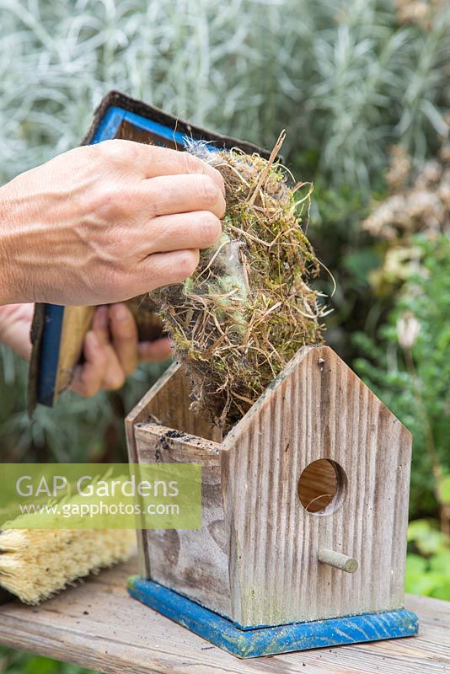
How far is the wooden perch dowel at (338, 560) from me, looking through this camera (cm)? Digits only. 64.2
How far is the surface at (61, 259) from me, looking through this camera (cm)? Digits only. 63.0
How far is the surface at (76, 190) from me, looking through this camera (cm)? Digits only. 61.4
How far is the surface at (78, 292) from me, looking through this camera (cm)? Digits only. 63.9
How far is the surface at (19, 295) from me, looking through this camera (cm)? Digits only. 65.9
